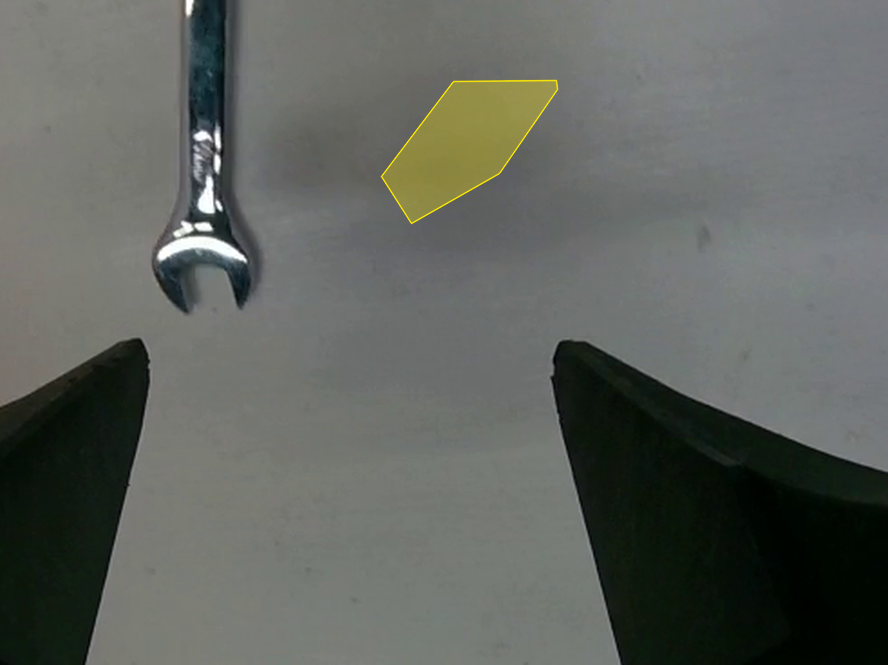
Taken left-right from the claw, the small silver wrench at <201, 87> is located 3.7 cm left.
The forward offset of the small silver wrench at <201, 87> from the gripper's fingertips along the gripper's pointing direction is 7.2 cm.
